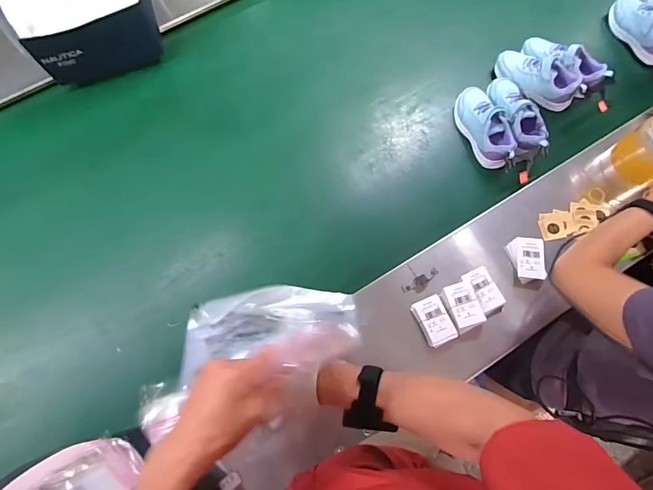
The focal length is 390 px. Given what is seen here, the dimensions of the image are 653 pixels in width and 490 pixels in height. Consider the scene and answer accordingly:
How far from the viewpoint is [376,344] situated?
720mm

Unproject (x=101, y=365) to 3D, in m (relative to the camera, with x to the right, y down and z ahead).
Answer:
(-0.431, 0.231, 0.740)

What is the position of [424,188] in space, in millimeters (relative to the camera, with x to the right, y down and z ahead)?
(212, -123, 834)

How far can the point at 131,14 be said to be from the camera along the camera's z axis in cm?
82.3

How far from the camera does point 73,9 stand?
902 millimetres

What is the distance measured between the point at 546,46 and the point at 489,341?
26.97 inches

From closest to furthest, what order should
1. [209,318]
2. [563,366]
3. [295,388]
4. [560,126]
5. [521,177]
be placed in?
[295,388] < [209,318] < [563,366] < [521,177] < [560,126]

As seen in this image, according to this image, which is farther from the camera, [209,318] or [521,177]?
[521,177]

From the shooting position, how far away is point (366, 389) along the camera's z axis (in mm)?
443

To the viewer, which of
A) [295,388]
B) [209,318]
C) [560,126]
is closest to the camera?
[295,388]

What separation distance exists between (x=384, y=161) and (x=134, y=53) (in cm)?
62.0

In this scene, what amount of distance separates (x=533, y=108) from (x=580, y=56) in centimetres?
18.3

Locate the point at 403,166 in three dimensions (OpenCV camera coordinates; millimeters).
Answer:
(169, -172, 849)

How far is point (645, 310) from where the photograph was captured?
475mm

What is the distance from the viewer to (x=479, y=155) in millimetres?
830

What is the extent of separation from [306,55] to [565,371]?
0.922 metres

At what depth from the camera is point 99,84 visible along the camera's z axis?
0.906m

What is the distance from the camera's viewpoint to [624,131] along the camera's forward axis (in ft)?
2.553

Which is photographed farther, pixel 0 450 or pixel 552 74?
pixel 552 74

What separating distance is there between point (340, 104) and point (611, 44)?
2.351ft

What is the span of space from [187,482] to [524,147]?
828mm

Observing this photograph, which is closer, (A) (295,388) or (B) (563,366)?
(A) (295,388)

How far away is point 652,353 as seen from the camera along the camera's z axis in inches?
18.87
